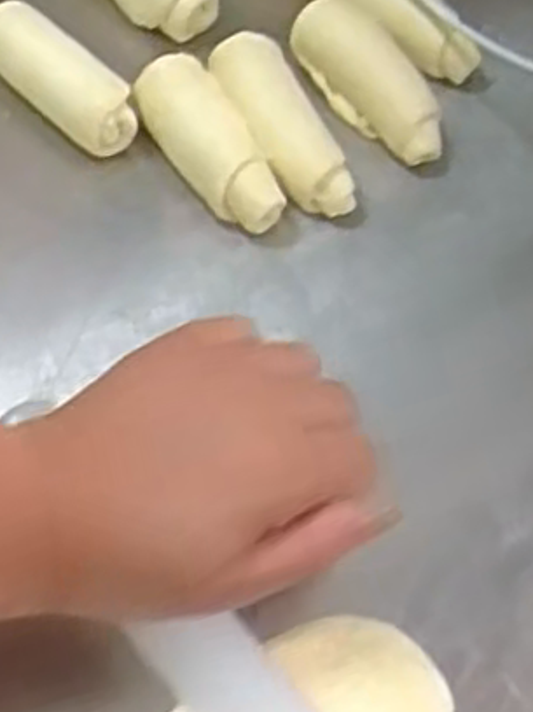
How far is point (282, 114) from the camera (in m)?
0.510
